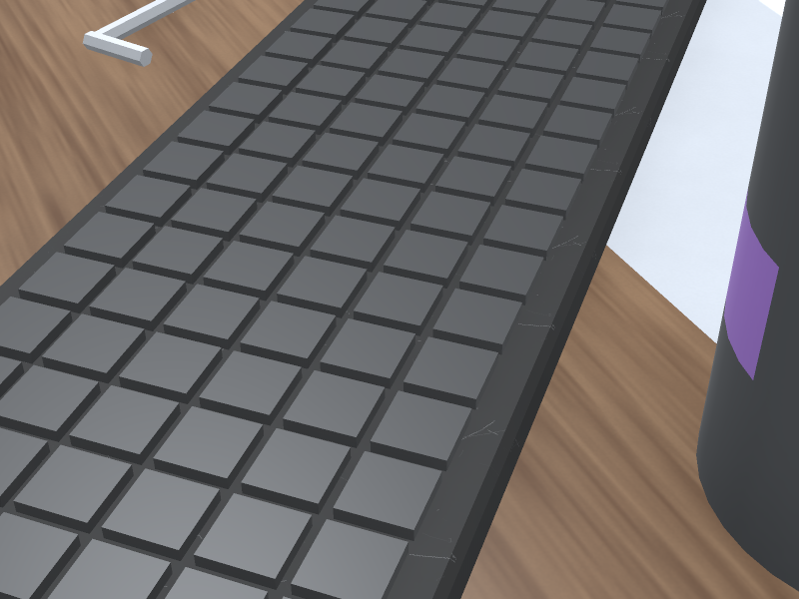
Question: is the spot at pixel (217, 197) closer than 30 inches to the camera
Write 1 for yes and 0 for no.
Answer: 1

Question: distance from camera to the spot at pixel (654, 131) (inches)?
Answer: 14.8

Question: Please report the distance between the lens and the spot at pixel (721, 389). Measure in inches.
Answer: 9.0

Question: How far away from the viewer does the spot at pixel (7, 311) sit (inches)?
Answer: 10.7

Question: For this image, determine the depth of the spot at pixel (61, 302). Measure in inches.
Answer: 10.9

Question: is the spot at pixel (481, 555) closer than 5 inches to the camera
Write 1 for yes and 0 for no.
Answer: 0

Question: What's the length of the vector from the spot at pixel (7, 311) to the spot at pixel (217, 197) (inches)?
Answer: 2.5

